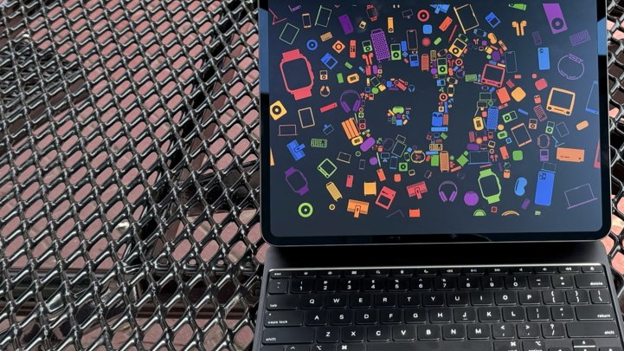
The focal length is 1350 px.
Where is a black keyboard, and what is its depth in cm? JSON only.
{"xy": [441, 312], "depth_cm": 104.8}
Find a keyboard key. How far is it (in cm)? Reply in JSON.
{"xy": [428, 350], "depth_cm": 102.0}
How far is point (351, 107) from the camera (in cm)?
111.0
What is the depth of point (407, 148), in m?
1.113
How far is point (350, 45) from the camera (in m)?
1.104
